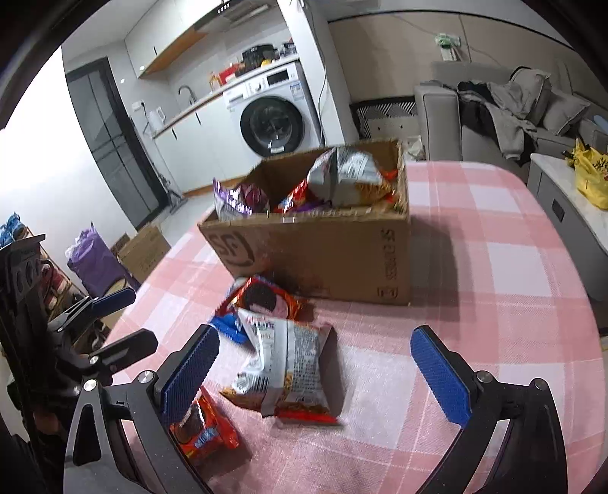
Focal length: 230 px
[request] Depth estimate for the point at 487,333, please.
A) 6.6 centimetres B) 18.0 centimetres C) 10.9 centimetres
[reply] B
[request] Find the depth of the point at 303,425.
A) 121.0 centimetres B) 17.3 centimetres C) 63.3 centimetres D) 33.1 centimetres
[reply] B
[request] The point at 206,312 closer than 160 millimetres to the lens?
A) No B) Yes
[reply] A
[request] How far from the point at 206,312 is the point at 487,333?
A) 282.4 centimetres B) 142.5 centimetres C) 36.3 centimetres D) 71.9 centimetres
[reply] C
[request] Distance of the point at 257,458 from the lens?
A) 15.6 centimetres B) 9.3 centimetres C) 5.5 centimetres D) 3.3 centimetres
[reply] A
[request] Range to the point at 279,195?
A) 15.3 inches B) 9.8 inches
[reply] A
